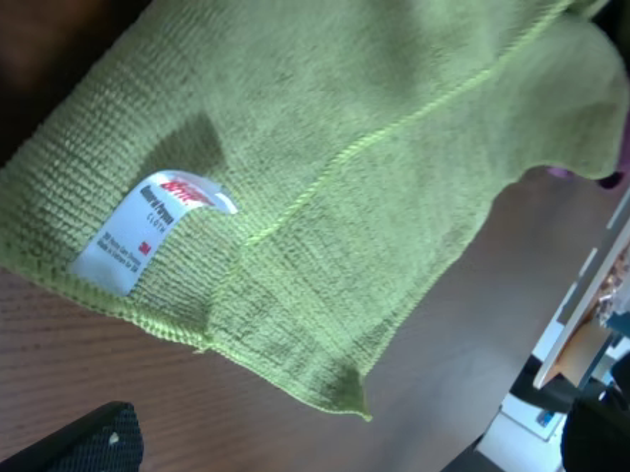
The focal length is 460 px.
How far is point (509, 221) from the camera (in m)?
0.371
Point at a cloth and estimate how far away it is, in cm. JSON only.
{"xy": [362, 111], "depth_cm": 14.7}
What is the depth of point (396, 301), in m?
0.275
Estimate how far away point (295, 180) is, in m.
0.146
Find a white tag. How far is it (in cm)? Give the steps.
Position in the image: (173, 191)
Edges: (82, 277), (209, 180)
Size in the image = √((209 - 82)² + (277 - 180)²) = 160 px
Actual size ≈ 3.5 cm
Distance from the camera = focal length × actual size / size in the image = 460 × 3.5 / 160 = 10.1 cm
